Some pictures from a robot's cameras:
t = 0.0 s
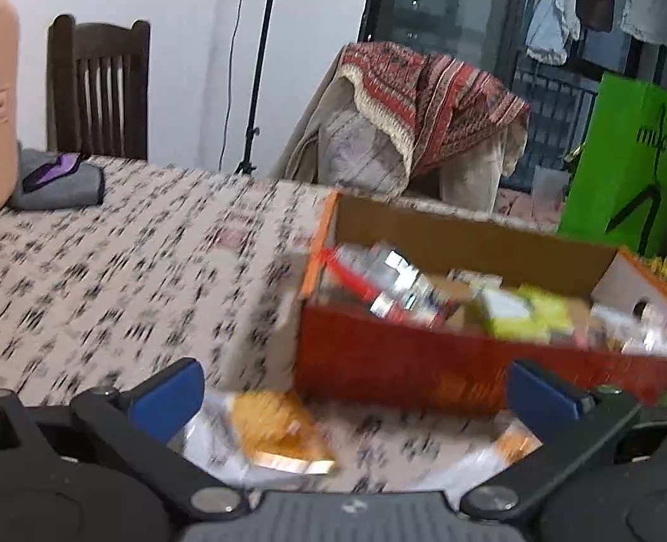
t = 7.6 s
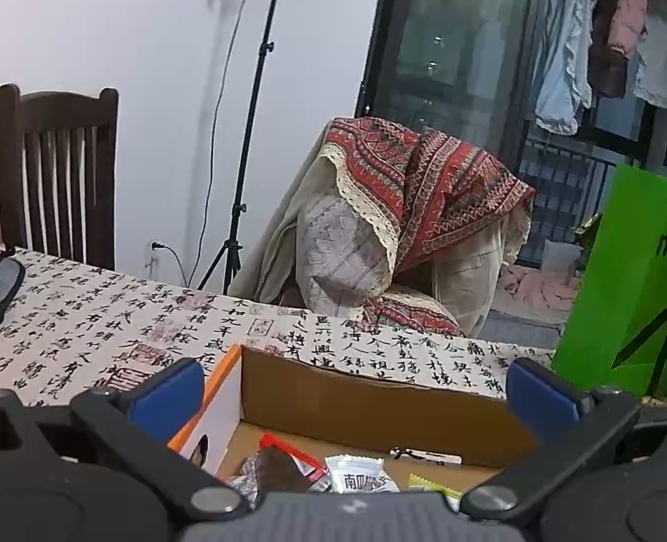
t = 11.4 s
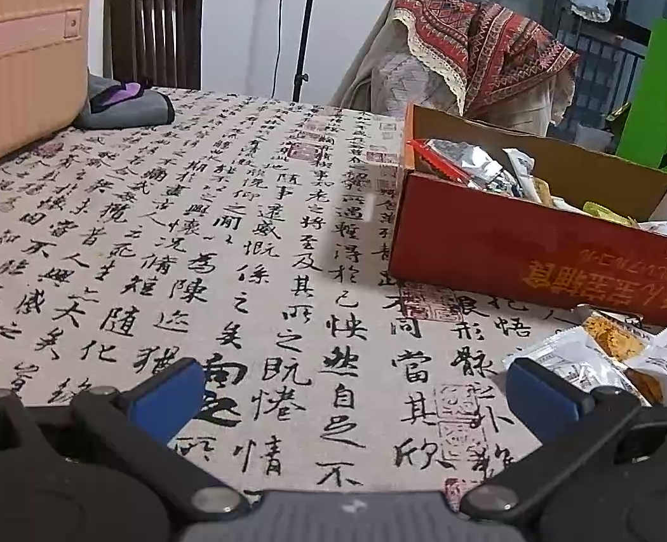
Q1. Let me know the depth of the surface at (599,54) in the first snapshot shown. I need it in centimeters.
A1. 318.9 cm

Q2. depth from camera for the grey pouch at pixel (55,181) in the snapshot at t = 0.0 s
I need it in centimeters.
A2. 50.7 cm

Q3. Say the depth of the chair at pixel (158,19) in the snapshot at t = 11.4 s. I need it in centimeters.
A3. 87.4 cm

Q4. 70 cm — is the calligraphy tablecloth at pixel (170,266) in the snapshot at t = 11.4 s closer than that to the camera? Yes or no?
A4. Yes

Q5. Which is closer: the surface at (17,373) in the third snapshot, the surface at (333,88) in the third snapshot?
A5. The surface at (17,373) in the third snapshot

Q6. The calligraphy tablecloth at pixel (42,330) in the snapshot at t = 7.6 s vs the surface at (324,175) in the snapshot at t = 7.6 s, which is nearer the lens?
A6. The calligraphy tablecloth at pixel (42,330) in the snapshot at t = 7.6 s

